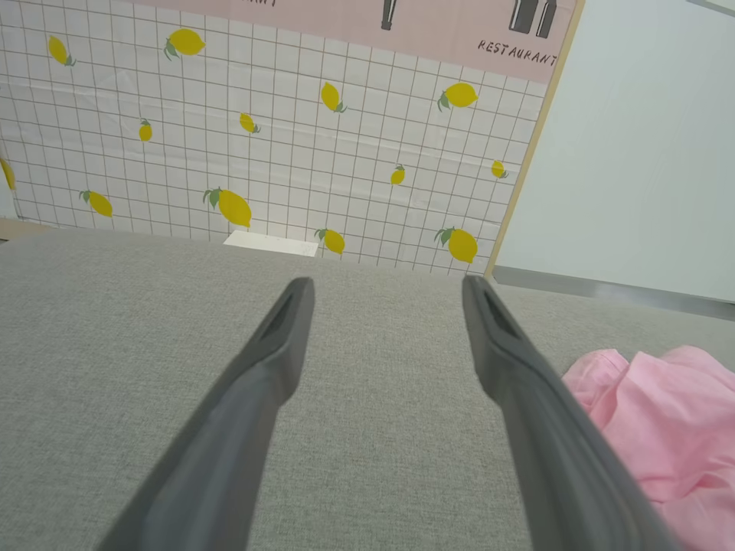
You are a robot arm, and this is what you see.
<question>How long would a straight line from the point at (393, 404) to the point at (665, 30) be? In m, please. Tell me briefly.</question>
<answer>The Euclidean distance from the point at (393, 404) to the point at (665, 30) measures 1.113 m.</answer>
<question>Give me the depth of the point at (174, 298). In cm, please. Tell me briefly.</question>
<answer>In this image, the depth of the point at (174, 298) is roughly 33.3 cm.</answer>
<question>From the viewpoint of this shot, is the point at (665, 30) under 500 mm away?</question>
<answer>No.</answer>
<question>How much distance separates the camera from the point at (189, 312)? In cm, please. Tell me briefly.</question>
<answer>From the lens, the point at (189, 312) is about 31.8 cm away.</answer>
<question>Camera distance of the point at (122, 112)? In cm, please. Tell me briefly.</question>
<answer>The point at (122, 112) sits 81.5 cm from the camera.</answer>
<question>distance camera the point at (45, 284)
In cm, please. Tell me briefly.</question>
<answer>From the lens, the point at (45, 284) is about 33.0 cm away.</answer>
